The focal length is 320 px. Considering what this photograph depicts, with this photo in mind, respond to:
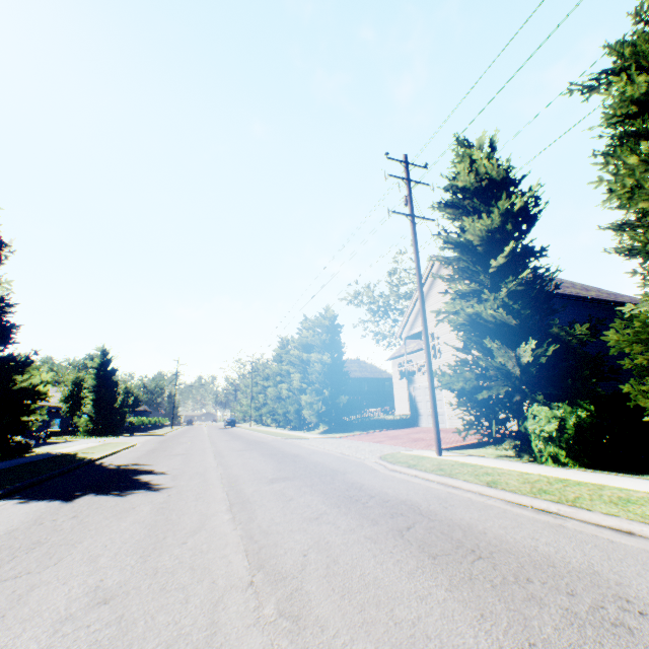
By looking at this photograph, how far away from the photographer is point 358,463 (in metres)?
9.87

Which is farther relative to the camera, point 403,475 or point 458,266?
point 458,266

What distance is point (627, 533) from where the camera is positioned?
12.9 feet

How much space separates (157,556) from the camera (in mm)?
3609

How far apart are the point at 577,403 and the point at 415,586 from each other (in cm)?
799

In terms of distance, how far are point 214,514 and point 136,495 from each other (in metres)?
2.61

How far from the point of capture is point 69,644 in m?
2.21

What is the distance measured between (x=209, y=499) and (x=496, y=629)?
17.2 ft

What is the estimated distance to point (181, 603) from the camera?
2.66 m

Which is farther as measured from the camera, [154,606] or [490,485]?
[490,485]

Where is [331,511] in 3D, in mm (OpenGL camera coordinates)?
(104, -2941, -5102)

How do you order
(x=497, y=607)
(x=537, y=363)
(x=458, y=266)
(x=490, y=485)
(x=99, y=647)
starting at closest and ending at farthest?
(x=99, y=647) < (x=497, y=607) < (x=490, y=485) < (x=537, y=363) < (x=458, y=266)

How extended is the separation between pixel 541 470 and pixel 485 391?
8.56 feet

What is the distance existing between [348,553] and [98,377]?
42.0 m

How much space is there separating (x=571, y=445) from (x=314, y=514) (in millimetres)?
6763

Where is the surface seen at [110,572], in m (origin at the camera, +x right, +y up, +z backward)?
(-2.15, -2.49, -3.25)

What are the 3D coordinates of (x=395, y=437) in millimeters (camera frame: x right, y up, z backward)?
(4055, -6413, -18406)

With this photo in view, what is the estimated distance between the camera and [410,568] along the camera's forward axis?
3158mm

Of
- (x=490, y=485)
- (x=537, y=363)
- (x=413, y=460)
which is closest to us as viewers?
(x=490, y=485)

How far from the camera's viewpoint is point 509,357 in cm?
973

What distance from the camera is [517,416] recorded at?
10766 millimetres

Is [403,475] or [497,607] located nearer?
[497,607]

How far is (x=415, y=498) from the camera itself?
5.80 meters
